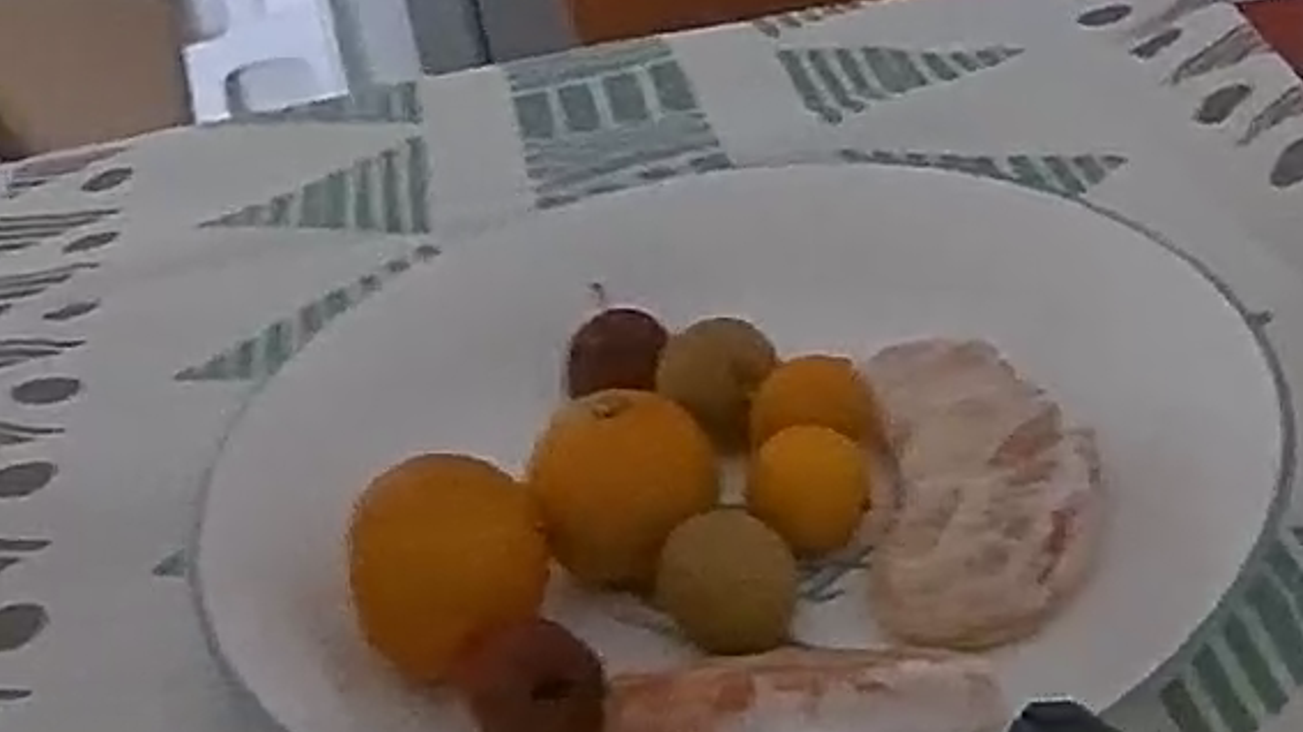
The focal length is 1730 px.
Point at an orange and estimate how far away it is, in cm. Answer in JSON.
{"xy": [445, 539], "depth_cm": 31.4}
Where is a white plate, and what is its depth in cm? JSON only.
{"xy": [827, 258], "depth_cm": 38.9}
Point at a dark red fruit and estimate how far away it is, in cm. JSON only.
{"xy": [532, 684], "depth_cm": 29.5}
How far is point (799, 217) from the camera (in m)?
0.395
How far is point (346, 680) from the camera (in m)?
0.304
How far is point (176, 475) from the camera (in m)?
0.414
